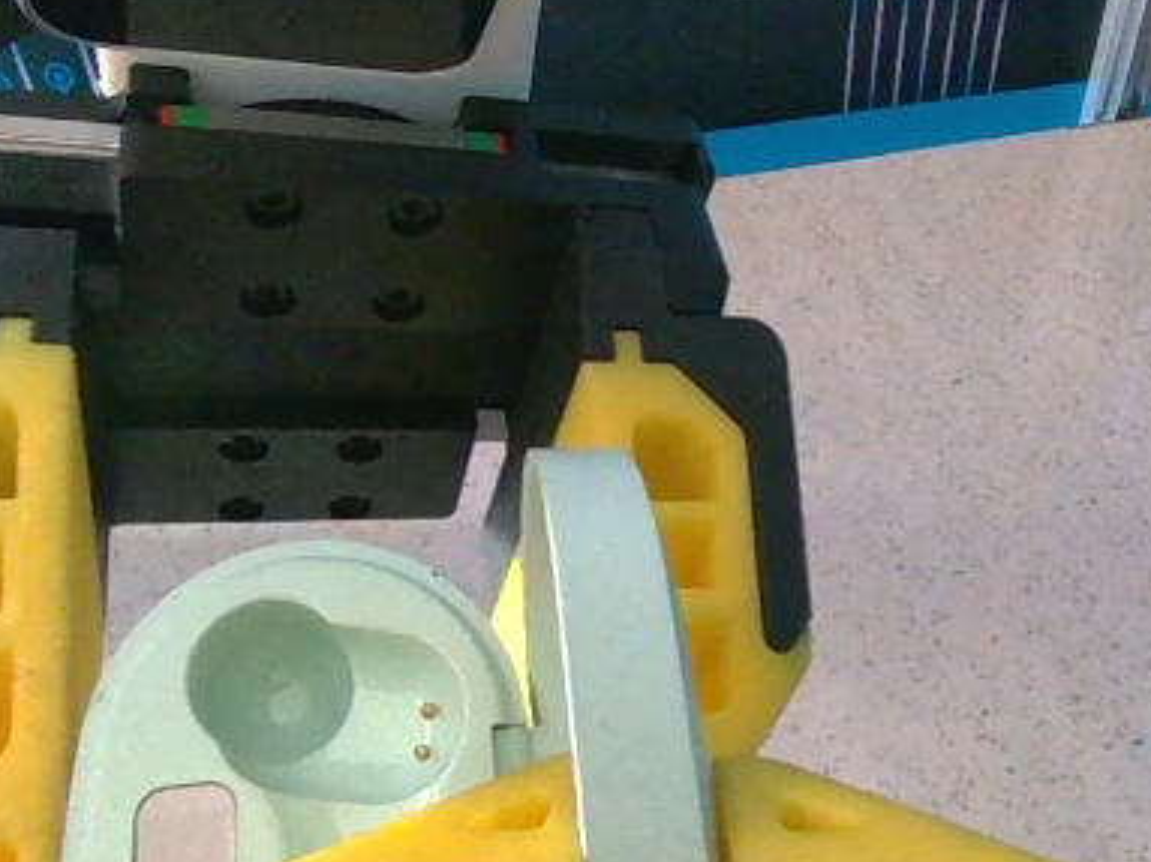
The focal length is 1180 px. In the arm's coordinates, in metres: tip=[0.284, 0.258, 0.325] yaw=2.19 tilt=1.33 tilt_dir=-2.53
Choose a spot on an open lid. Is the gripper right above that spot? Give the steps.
Open lid: at (629, 788)
Spot straight below the gripper: (665, 815)
Error right in the image ≈ -0.004 m
Error up in the image ≈ -0.008 m, after correcting for the viewing angle (in raw pixels, the point is above the landing spot)
Image right, in the arm's axes = (cos(yaw), sin(yaw)) = (cos(2.19), sin(2.19)) = (-0.580, 0.814)
Image up, in the arm's axes = (-sin(yaw), cos(yaw)) = (-0.814, -0.580)
Move = error right × image right + error up × image up = -0.004 × (-0.580, 0.814) + (-0.008) × (-0.814, -0.580) = (0.009, 0.001) m
New position = tip + move = (0.284, 0.258) + (0.009, 0.001) = (0.293, 0.259) m
Distance to move = √(0.009² + 0.001²) = 0.009 m
Lined up (within 0.02 m)? 0.009 < 0.02, so yes
